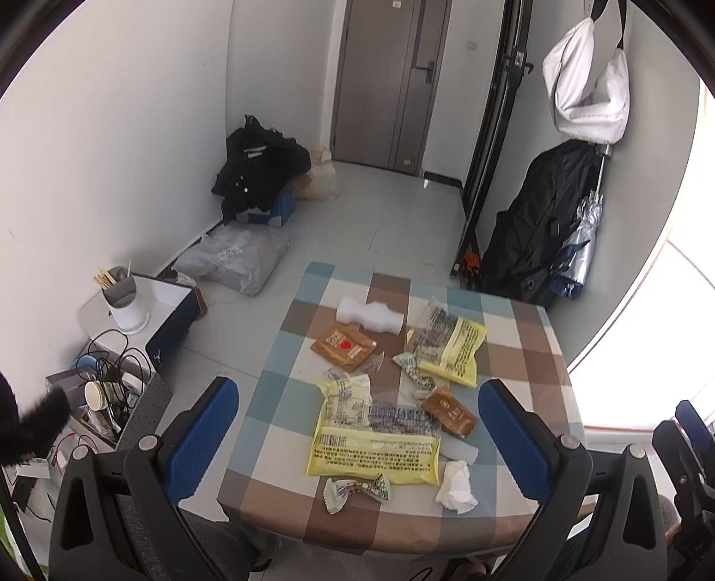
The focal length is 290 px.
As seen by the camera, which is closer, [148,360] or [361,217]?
[148,360]

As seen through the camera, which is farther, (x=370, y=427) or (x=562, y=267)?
(x=562, y=267)

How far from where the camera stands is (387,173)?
235.7cm

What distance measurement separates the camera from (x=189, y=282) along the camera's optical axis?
822 millimetres

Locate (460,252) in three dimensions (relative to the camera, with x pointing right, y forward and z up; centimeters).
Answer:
(44.2, 116.8, 16.6)

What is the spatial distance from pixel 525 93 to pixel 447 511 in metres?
1.291

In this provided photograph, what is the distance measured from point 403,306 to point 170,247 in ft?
3.321

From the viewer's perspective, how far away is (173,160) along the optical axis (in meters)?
0.833

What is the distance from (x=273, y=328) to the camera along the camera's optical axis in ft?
2.986

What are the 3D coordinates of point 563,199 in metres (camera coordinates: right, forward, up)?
(0.411, 0.440, 0.187)

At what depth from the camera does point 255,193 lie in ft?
3.391

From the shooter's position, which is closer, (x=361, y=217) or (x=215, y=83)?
(x=215, y=83)

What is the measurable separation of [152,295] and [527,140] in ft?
4.610

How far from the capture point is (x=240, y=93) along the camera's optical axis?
41.72 inches

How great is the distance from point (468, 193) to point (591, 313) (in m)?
1.863

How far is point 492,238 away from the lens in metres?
0.784

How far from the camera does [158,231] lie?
88.1cm

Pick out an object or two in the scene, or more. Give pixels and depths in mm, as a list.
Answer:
- checked table [533,357]: 374 mm
- twisted candy wrapper [340,494]: 208 mm
- big yellow wrapper [375,454]: 246 mm
- crumpled tissue [456,489]: 214 mm
- white foam block [371,318]: 378 mm
